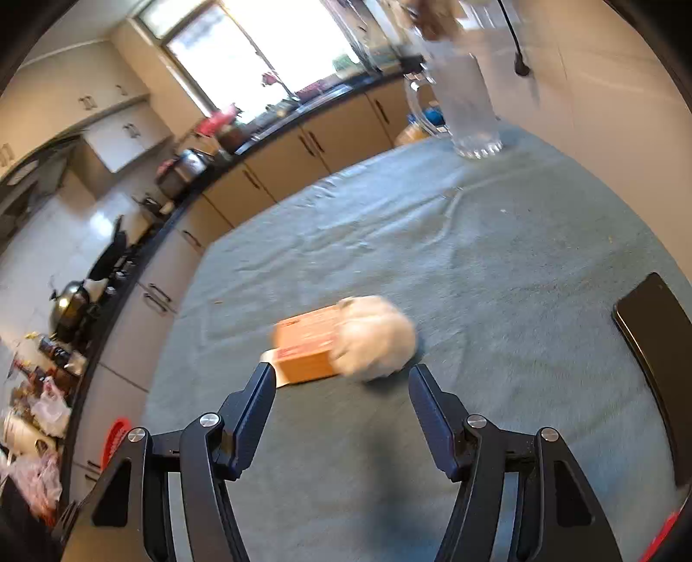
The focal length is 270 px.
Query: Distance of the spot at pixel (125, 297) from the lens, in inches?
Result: Roughly 31.3 in from the viewpoint.
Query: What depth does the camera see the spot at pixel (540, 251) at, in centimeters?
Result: 18.0 cm from the camera.
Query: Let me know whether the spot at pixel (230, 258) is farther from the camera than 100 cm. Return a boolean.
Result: False
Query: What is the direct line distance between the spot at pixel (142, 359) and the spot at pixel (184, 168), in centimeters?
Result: Close to 111.2 cm.
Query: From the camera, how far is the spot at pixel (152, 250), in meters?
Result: Depth: 0.975 m.
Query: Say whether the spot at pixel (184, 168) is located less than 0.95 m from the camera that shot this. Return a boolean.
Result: False
